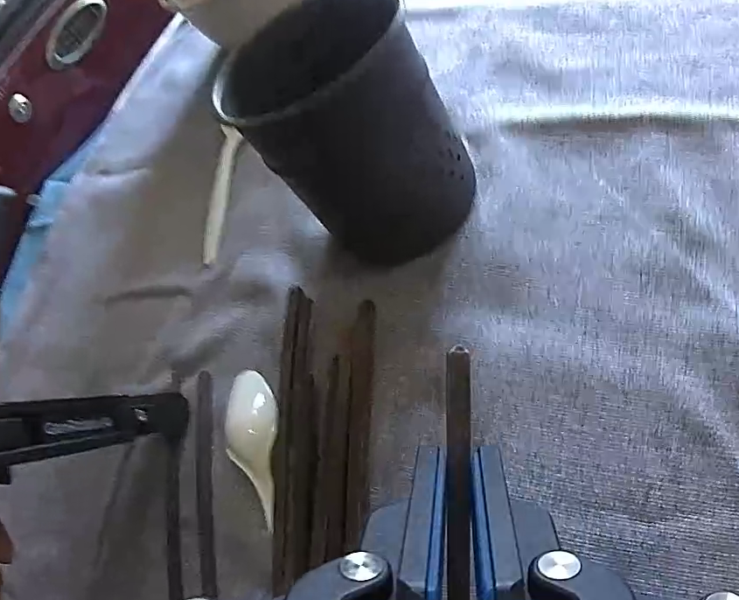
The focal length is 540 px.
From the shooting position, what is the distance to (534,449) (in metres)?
0.182

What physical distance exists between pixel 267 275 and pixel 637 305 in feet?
0.598

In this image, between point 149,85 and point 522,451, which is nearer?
point 522,451

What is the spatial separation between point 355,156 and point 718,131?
167 mm

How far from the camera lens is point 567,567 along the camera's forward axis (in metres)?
0.074

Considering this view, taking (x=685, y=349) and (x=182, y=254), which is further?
(x=182, y=254)

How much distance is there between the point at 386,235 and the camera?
0.744 feet

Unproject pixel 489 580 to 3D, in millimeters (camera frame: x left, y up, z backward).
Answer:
(-18, -45, -77)

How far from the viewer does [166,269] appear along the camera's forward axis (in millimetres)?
326

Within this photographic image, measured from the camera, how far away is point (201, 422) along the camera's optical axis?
0.257 m

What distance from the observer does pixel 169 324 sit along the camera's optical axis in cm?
30.1

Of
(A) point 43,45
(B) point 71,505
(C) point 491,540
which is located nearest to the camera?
(C) point 491,540

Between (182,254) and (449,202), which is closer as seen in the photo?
(449,202)

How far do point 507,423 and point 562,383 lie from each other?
0.026 m

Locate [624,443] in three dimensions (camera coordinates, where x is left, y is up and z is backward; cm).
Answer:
(-8.8, -5.1, -16.8)

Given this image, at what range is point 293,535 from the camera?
8.02 inches

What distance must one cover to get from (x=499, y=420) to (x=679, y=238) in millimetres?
104

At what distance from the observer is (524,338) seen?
0.664 feet

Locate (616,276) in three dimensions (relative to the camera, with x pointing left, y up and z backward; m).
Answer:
(-0.097, 0.010, -0.196)

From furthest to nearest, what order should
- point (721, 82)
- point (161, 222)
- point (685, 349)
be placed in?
point (161, 222), point (721, 82), point (685, 349)

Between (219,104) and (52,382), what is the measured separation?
0.264 metres

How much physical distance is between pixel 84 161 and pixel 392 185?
40.5 cm

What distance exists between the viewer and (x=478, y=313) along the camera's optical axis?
0.216 meters
